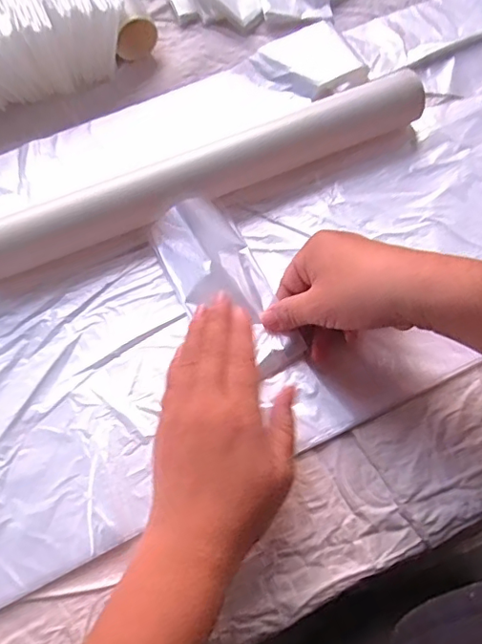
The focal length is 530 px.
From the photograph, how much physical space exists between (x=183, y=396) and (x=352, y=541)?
0.14 metres

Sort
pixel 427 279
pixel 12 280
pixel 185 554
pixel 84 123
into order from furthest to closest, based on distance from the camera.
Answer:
pixel 84 123 → pixel 12 280 → pixel 427 279 → pixel 185 554

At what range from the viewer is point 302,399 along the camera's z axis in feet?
1.14

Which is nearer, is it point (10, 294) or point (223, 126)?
point (10, 294)

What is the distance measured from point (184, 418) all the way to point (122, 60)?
1.111 feet

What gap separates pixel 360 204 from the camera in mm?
405

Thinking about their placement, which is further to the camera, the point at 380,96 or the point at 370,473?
the point at 380,96

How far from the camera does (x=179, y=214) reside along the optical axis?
37.5cm

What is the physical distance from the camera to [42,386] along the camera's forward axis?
353 millimetres

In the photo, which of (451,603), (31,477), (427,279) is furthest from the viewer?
(31,477)

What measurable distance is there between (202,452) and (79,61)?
1.119 ft

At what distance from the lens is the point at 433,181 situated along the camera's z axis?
41.4 cm

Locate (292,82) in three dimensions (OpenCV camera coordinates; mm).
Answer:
(42, -197, 441)

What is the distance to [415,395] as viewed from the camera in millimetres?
349

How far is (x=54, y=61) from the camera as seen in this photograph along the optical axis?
0.43 meters

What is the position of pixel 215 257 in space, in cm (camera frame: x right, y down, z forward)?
(-1.8, -4.4, 36.7)

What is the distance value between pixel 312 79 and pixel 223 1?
0.364 feet

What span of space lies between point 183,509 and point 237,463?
35 mm

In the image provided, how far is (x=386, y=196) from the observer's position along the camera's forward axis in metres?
0.41

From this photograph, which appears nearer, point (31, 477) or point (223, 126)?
point (31, 477)

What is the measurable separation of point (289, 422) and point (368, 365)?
8.4 centimetres

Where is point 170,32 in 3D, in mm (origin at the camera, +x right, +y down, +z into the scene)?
(-63, -258, 480)

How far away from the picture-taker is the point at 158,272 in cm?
38.5
